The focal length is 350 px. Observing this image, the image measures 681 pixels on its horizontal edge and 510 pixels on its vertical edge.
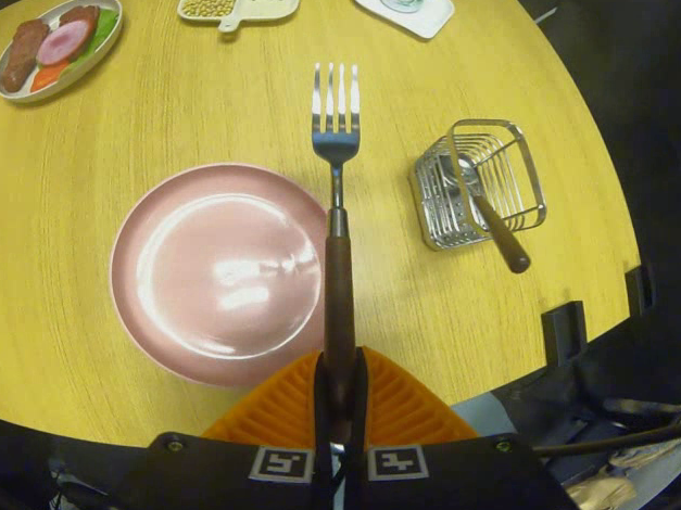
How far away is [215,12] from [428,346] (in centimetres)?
49.1

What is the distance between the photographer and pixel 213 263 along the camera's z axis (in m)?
0.285

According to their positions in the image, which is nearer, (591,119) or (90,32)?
(90,32)

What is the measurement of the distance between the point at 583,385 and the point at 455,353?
4.738 ft

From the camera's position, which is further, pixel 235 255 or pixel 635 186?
pixel 635 186

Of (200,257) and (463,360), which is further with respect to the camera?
(463,360)

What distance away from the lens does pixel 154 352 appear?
0.253 metres

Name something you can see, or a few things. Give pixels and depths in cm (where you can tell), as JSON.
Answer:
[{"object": "yellow wooden bench", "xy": [164, 115], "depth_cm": 29.8}, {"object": "wire cutlery holder", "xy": [479, 186]}, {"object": "fork", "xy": [337, 170]}, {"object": "pink plate", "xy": [221, 272], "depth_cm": 28.5}, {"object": "white coaster", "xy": [425, 22], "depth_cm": 37.3}]

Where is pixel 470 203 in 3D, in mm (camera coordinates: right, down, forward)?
(97, -42, 246)

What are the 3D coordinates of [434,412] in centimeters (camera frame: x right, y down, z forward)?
(2.9, 5.8, 9.6)

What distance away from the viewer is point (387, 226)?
0.328m

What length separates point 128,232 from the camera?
25.6 cm

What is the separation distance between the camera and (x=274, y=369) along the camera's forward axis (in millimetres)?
276

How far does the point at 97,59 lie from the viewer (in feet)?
0.851

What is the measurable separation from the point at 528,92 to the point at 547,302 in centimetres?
32.9

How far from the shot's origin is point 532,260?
352 mm

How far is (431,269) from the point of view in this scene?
330mm

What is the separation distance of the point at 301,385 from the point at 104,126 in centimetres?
35.2
